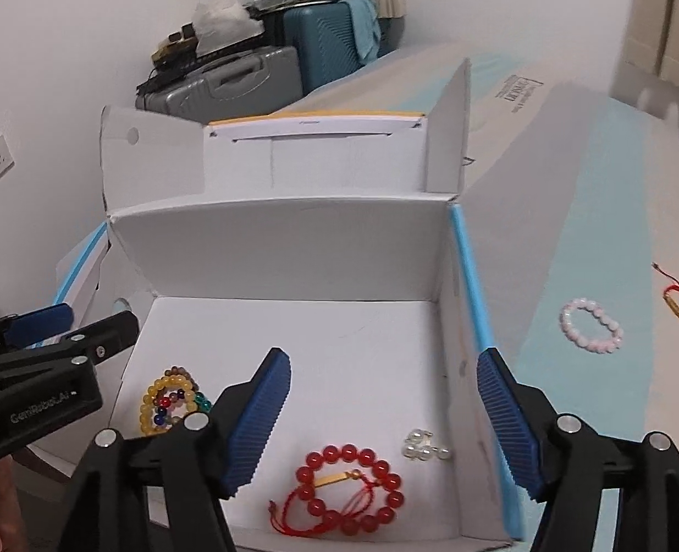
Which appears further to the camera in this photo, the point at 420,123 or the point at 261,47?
the point at 261,47

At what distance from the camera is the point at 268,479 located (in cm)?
22.6

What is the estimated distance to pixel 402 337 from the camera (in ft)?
0.982

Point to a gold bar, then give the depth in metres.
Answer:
(677, 303), 0.266 metres

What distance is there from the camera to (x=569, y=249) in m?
0.355

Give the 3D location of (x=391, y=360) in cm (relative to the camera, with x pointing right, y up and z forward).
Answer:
(4.4, -7.4, 28.6)

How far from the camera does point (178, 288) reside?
35.1cm

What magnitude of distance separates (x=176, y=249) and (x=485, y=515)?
32.7 centimetres

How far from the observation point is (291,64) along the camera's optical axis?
2.723ft

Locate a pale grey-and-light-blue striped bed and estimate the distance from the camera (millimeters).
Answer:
(627, 186), 449 millimeters

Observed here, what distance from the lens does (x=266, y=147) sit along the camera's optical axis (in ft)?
1.536

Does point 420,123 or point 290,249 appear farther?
point 420,123

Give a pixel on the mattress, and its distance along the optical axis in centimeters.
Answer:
(522, 89), 74.5 centimeters

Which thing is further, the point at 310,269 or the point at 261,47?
the point at 261,47

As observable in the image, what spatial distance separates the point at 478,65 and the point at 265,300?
1005mm

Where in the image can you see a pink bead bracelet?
(591,326)

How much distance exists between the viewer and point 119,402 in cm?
27.8

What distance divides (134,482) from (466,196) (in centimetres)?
47.8

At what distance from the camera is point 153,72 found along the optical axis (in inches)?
29.13

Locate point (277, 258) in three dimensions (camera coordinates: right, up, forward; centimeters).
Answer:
(-5.6, 1.5, 30.3)

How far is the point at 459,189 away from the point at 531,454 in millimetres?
213
